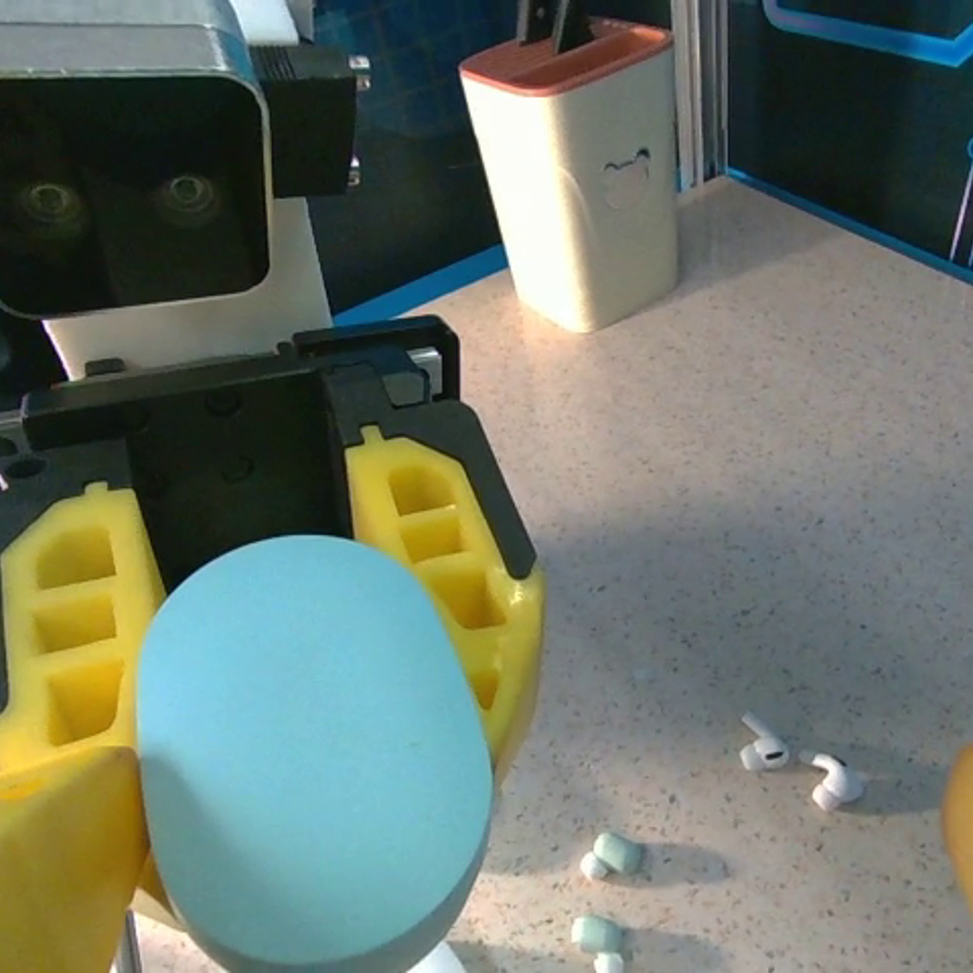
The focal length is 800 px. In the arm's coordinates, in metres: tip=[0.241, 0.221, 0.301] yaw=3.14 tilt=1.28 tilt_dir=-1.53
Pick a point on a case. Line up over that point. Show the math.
Case: at (313, 761)
Where the gripper would land: below the picture
Gap right in the picture: about -0.026 m
Gap up in the picture: about 0.002 m
Picture right, in the arm's axes = (cos(yaw), sin(yaw)) = (cos(3.14), sin(3.14)) = (-1.000, 0.002)
Picture up, in the arm's axes = (-sin(yaw), cos(yaw)) = (-0.002, -1.000)
Move = gap right * picture right + gap up * picture up = -0.026 * (-1.000, 0.002) + 0.002 * (-0.002, -1.000) = (0.026, -0.002) m
Target = tip + move = (0.241, 0.221) + (0.026, -0.002) = (0.267, 0.219) m
Length of the move = sqrt(0.026^2 + (-0.002)^2) = 0.026 m
Lined up already (within 0.02 m)? 0.026 >= 0.02, so no
